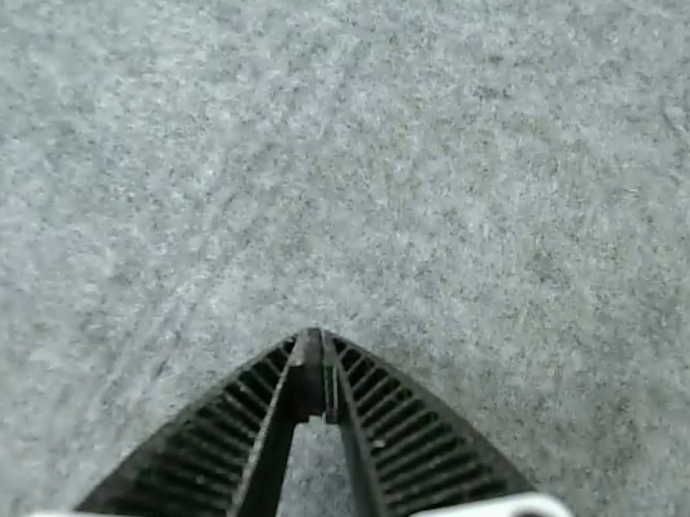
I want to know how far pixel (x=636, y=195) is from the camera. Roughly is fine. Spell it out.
Eighteen centimetres.
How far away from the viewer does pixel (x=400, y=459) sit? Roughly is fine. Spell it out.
Nine centimetres.
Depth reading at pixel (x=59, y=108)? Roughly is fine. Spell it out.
Eighteen centimetres.
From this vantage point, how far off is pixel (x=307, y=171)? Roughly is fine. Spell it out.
Seventeen centimetres.
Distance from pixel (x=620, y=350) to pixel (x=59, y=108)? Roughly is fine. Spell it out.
Eighteen centimetres.
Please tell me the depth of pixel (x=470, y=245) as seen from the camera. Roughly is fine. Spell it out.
Seventeen centimetres.
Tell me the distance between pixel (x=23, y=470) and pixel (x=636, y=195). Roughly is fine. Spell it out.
Nineteen centimetres.
